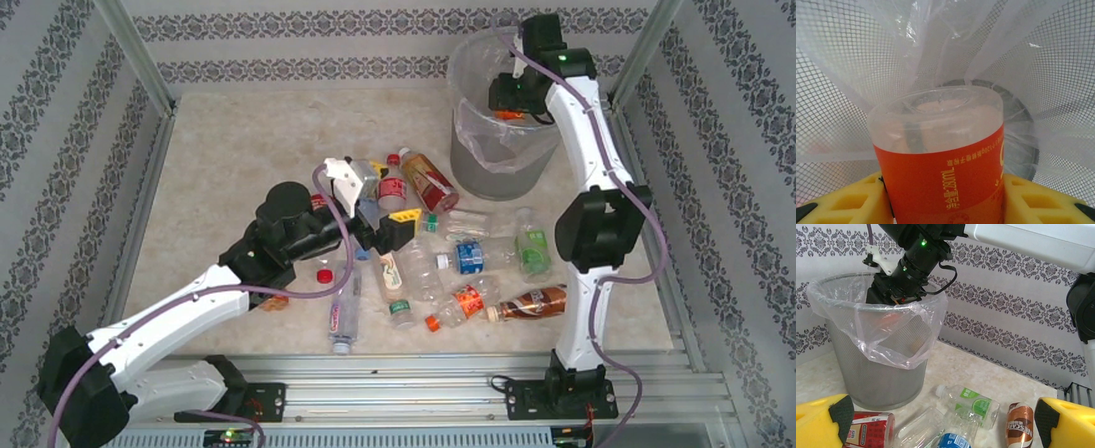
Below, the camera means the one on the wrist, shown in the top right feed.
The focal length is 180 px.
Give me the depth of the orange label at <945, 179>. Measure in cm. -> 6.2
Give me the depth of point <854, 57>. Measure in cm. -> 12.9
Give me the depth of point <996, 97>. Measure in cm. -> 7.7
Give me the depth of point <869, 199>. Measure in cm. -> 6.6
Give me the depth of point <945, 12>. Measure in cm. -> 12.9
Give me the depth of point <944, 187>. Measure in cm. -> 6.2
